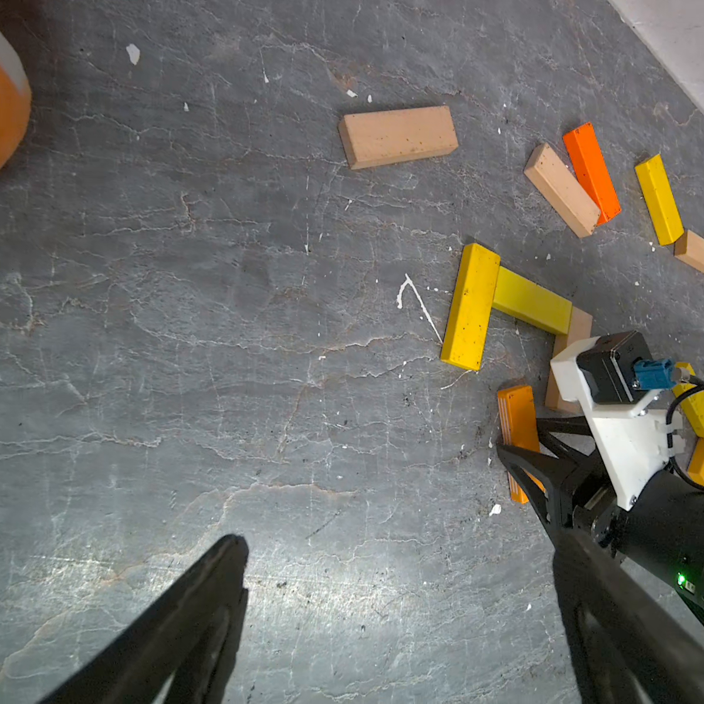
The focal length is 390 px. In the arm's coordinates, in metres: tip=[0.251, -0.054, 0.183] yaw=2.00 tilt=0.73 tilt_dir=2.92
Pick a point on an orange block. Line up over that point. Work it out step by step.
Orange block: pixel (582, 145)
Spot straight below the gripper: (271, 448)
Gap right in the picture ~ 0.273 m
Gap up in the picture ~ 0.245 m
Picture right, in the arm's axes = (cos(yaw), sin(yaw)) = (cos(2.00), sin(2.00)) = (-0.416, 0.909)
Picture up, in the arm's axes = (-sin(yaw), cos(yaw)) = (-0.909, -0.416)
Move = gap right * picture right + gap up * picture up = 0.273 * (-0.416, 0.909) + 0.245 * (-0.909, -0.416) = (-0.336, 0.146) m
New position = tip + move = (0.251, -0.054) + (-0.336, 0.146) = (-0.085, 0.092) m
Length of the move = sqrt((-0.336)**2 + 0.146**2) = 0.366 m
Lined up before the move (within 0.02 m)? 0.366 >= 0.02, so no
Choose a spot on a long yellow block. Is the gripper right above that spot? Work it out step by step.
Long yellow block: pixel (469, 321)
Spot straight below the gripper: (271, 448)
Gap right in the picture ~ 0.139 m
Gap up in the picture ~ 0.080 m
Picture right, in the arm's axes = (cos(yaw), sin(yaw)) = (cos(2.00), sin(2.00)) = (-0.416, 0.909)
Picture up, in the arm's axes = (-sin(yaw), cos(yaw)) = (-0.909, -0.416)
Move = gap right * picture right + gap up * picture up = 0.139 * (-0.416, 0.909) + 0.080 * (-0.909, -0.416) = (-0.131, 0.093) m
New position = tip + move = (0.251, -0.054) + (-0.131, 0.093) = (0.120, 0.039) m
Length of the move = sqrt((-0.131)**2 + 0.093**2) = 0.161 m
Lined up (within 0.02 m)? 0.161 >= 0.02, so no
